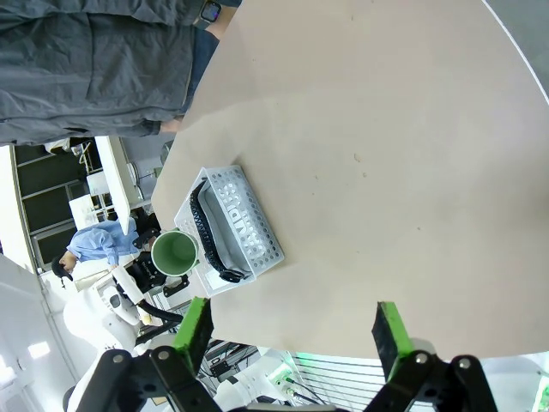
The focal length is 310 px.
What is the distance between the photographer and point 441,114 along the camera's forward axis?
0.26m

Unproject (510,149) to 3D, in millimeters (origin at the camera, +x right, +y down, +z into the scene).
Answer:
(215, -59, 215)

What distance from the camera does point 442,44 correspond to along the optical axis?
0.749ft

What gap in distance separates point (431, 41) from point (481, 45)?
0.05 m

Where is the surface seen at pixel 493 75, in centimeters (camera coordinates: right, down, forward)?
(19.4, -12.2, 20.1)

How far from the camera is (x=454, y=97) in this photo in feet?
0.79

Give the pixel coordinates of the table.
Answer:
(386, 171)

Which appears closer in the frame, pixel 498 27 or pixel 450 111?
pixel 498 27

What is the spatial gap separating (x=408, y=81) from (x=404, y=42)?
4.1cm

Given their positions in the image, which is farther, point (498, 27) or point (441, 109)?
point (441, 109)

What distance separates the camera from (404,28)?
0.824ft

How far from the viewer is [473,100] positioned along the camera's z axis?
0.741 feet

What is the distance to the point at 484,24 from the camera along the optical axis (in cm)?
18.6

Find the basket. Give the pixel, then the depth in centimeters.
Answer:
(244, 227), 48.8 centimeters

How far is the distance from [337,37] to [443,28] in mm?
132

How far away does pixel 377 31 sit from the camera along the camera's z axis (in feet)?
0.90

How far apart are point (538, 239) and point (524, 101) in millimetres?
126

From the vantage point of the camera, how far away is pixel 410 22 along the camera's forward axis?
0.24 metres
